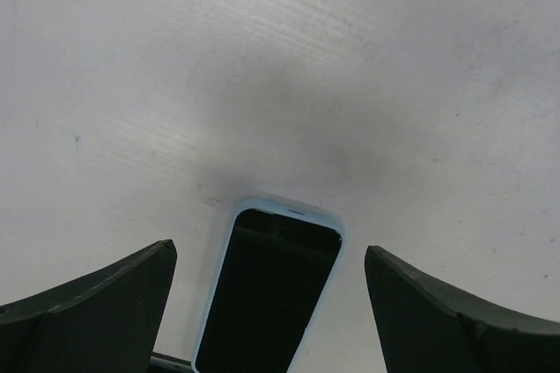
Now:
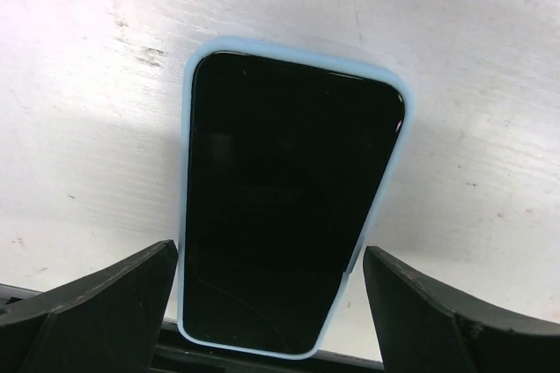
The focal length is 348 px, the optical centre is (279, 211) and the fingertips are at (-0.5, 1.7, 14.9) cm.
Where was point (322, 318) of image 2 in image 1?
[289, 359]
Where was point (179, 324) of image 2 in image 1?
[192, 362]
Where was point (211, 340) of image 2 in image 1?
out of view
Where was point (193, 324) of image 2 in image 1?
[202, 363]
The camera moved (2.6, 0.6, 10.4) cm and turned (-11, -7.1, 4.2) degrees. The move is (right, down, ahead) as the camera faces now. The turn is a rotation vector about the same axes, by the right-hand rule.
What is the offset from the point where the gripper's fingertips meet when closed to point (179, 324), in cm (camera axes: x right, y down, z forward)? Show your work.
In image 1: (192, 362)
Lens distortion: small
Without the rotation = (192, 362) rotated by (11, 7.1, -4.2) degrees = (249, 290)
Disparity in x = 249 - 179 = 70 px
Pixels from centre = 249 - 279 = -30 px
Depth = (focal length · move right - pixels from centre · move ahead) / disparity = (348 · 2.6 - (-30) · 10.4) / 70 = (904.8 - (-312)) / 70 = 1216.8 / 70 = 17.4 cm
Right of the camera = (x - centre x) · depth / focal length = (179 - 279) · 17.4 / 348 = -5.0 cm
Down from the camera = (y - centre y) · depth / focal length = (324 - 211) · 17.4 / 348 = 5.6 cm
From the fingertips = (right, down, depth) - fingertips = (-5.0, 5.6, 17.4) - (-0.5, 1.7, 14.9) = (-4.5, 3.9, 2.5) cm
Between the fingers? no
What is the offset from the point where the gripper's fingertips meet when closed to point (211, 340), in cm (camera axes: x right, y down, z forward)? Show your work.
In image 1: out of view, so can't triangulate
Depth by eye ≈ 18.4 cm
Right of the camera = (x - centre x) · depth / focal length = (211 - 279) · 18.4 / 348 = -3.6 cm
Down from the camera = (y - centre y) · depth / focal length = (340 - 211) · 18.4 / 348 = 6.8 cm
From the fingertips = (right, down, depth) - fingertips = (-3.6, 6.8, 18.4) - (-0.5, 1.7, 14.9) = (-3.1, 5.1, 3.5) cm
Between the fingers? no
